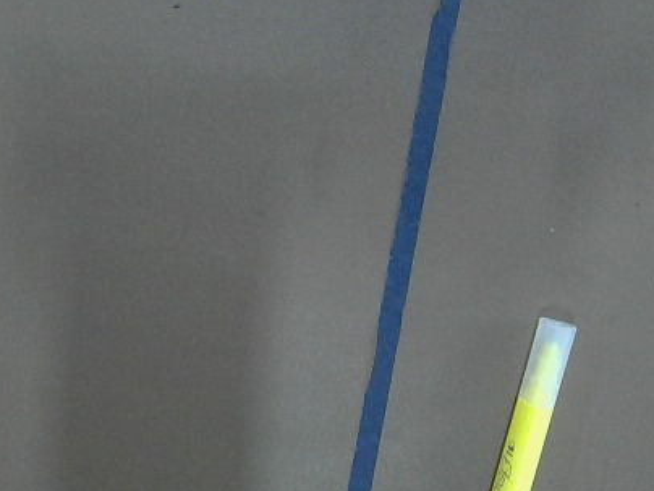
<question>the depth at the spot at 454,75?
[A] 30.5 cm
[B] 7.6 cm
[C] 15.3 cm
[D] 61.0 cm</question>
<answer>[A]</answer>
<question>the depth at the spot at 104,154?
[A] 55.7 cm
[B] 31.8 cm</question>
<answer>[B]</answer>
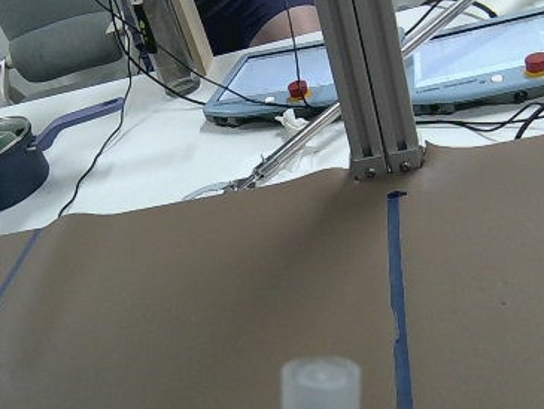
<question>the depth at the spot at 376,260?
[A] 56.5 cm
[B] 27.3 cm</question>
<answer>[A]</answer>
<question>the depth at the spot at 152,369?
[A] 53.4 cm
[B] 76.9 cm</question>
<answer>[A]</answer>
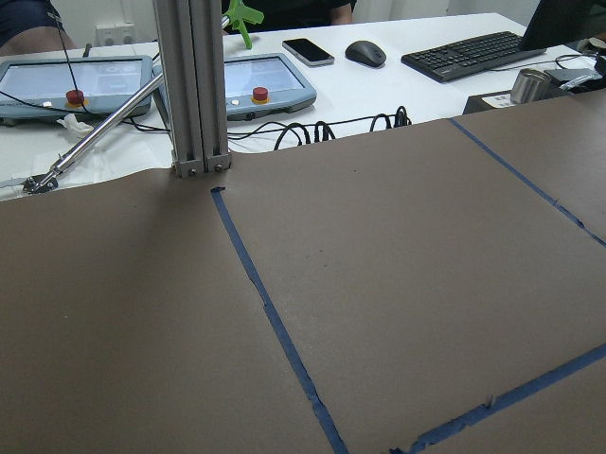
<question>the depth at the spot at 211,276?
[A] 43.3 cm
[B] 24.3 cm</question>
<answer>[A]</answer>
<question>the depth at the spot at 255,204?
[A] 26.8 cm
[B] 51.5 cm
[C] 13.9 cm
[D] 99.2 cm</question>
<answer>[B]</answer>
